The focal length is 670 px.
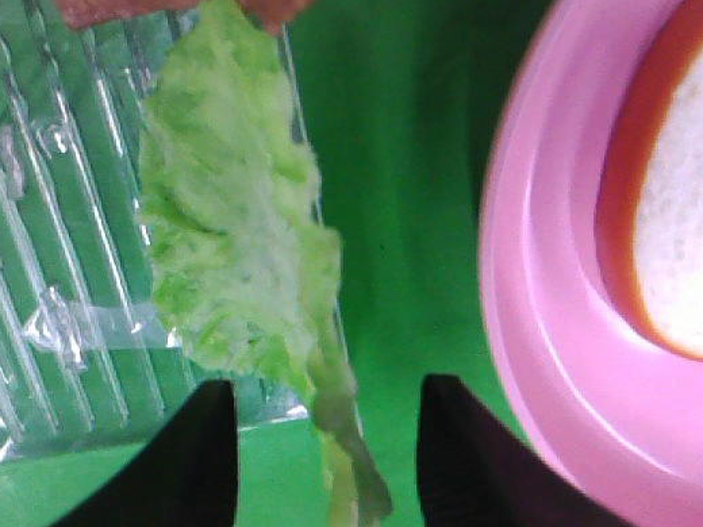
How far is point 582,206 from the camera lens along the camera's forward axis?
0.173 metres

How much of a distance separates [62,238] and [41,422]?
60mm

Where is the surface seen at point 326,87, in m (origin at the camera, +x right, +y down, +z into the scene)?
(-0.006, -0.044, 0.166)

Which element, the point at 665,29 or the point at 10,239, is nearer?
the point at 665,29

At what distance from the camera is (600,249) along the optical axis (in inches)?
6.81

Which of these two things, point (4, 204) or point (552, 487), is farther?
point (4, 204)

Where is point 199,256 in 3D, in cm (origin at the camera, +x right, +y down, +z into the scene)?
(-4.1, -0.2, 17.9)

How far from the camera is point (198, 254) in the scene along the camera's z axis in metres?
0.178

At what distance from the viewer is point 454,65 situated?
0.165m

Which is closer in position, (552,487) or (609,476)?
(552,487)

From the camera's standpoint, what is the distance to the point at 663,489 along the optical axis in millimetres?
191

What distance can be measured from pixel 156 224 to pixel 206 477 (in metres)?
0.095

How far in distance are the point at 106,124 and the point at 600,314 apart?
0.138 m

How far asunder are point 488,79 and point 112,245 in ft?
0.352

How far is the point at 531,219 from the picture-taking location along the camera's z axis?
16.8 cm

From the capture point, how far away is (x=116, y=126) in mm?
168

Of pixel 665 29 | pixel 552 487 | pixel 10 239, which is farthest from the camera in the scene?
pixel 10 239

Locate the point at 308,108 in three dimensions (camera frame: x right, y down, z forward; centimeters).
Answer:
(-1.1, -3.9, 16.8)

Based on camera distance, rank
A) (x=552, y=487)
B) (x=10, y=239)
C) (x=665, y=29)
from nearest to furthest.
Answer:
(x=552, y=487) < (x=665, y=29) < (x=10, y=239)

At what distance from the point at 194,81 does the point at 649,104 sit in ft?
0.346

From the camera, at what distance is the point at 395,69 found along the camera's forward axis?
0.165 m

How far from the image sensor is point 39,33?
15.9cm

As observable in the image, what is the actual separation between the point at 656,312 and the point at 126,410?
14.8 cm
